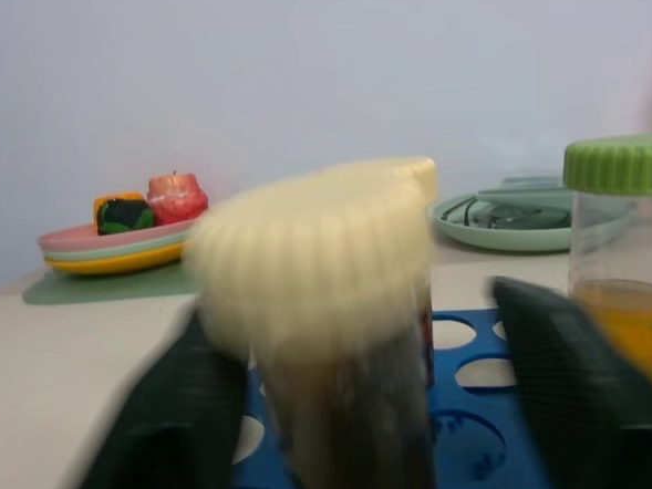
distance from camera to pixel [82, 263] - 0.447 m
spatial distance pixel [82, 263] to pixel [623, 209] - 0.467 m
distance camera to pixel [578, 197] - 0.122 m
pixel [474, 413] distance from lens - 0.129 m
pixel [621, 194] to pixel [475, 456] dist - 0.079 m
